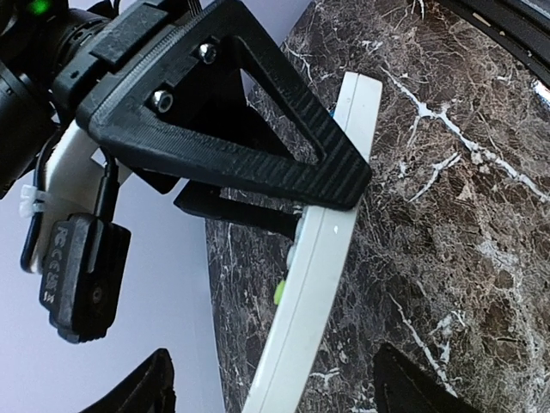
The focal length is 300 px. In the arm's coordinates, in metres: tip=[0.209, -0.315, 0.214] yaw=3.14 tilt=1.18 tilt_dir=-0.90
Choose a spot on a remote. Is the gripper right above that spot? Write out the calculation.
Remote: at (318, 284)
Spot straight below the gripper: (476, 318)
Error right in the image ≈ 0.028 m (measured parallel to the ground, though from here the point appears left of the landing spot)
Error up in the image ≈ 0.025 m
Image right, in the arm's axes = (cos(yaw), sin(yaw)) = (cos(3.14), sin(3.14)) = (-1.000, 0.002)
Image up, in the arm's axes = (-sin(yaw), cos(yaw)) = (-0.002, -1.000)
Move = error right · image right + error up · image up = 0.028 · (-1.000, 0.002) + 0.025 · (-0.002, -1.000) = (-0.028, -0.025) m
Target = tip + move = (0.209, -0.315) + (-0.028, -0.025) = (0.181, -0.340) m
Length of the move = √((-0.028)² + (-0.025)²) = 0.038 m
Lined up (within 0.02 m)? 0.038 ≥ 0.02, so no
